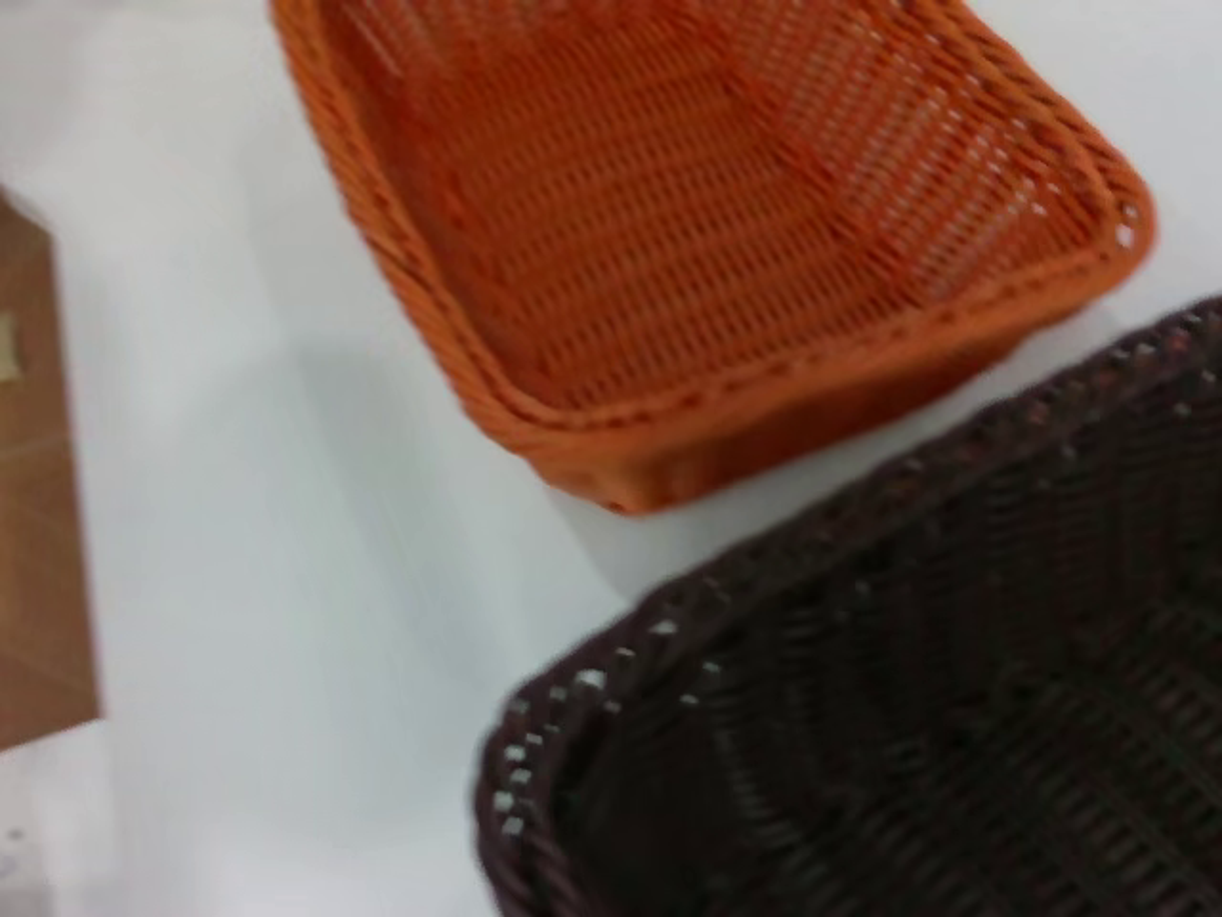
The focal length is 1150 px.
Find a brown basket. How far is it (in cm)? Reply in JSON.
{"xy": [917, 707], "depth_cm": 30.7}
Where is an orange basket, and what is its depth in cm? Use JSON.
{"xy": [707, 211], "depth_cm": 42.6}
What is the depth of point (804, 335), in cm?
39.0
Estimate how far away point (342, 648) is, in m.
0.349
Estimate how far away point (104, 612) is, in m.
0.360
